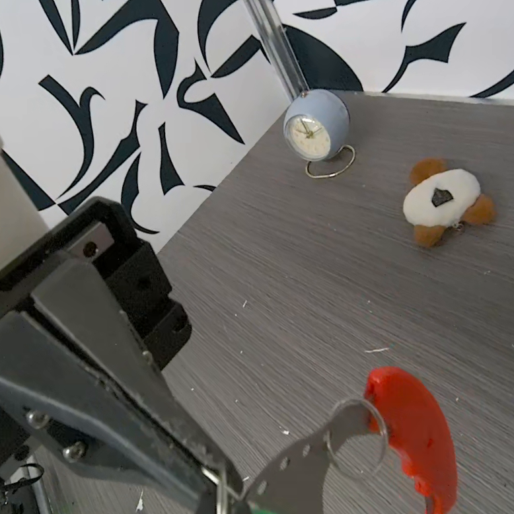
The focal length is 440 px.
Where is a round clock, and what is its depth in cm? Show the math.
Position in the image: (314, 127)
Endpoints: (293, 150), (348, 117)
Span in the image = sqrt((348 - 293)^2 + (150 - 117)^2) = 64 px
Real span ≈ 8.7 cm
Distance = focal length * real span / span in the image = 440 * 8.7 / 64 = 59.8 cm
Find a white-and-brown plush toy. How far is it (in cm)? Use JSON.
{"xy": [446, 202], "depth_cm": 45.7}
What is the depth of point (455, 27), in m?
0.558
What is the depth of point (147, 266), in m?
0.185
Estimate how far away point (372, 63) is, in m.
0.701
